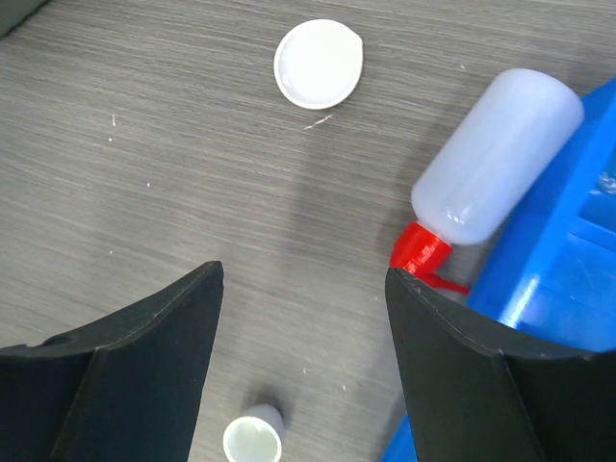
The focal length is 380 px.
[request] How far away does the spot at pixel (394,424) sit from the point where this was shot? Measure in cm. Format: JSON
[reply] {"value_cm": 29.9}
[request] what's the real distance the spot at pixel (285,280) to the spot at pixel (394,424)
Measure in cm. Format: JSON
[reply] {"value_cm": 14.4}
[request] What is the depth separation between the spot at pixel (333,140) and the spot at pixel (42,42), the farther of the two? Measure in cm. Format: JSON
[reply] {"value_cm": 4.8}
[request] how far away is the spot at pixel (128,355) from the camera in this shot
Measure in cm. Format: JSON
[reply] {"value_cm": 7.3}
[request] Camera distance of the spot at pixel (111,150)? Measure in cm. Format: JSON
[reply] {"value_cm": 33.8}
